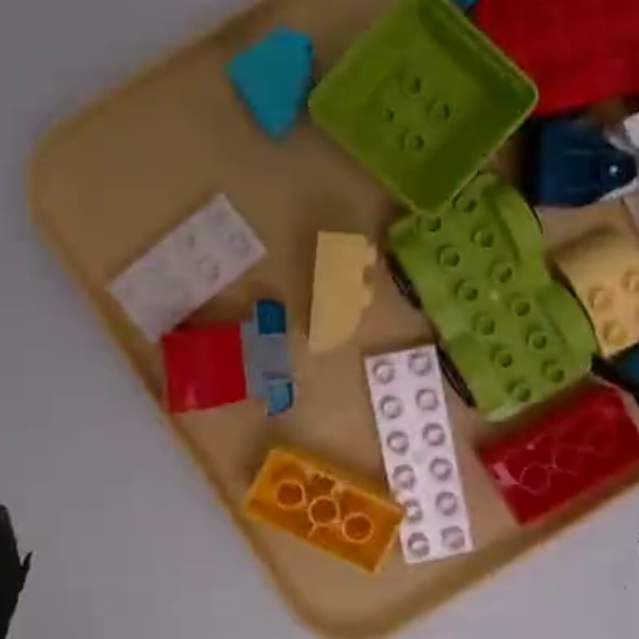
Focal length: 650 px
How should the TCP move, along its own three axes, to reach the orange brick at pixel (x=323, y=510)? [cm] Left by 0.4 cm; down by 12.8 cm; forward by 13.9 cm.
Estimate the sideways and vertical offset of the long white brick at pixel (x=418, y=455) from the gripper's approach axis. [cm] Right by 3.7 cm; down by 11.4 cm.
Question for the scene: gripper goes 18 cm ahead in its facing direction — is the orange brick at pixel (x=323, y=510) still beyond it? No.
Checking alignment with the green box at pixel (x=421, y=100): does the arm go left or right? Right.
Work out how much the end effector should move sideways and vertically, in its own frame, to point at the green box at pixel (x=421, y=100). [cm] Right by 3.5 cm; up by 3.1 cm.
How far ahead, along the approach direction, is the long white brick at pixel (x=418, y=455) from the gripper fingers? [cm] ~15.7 cm.
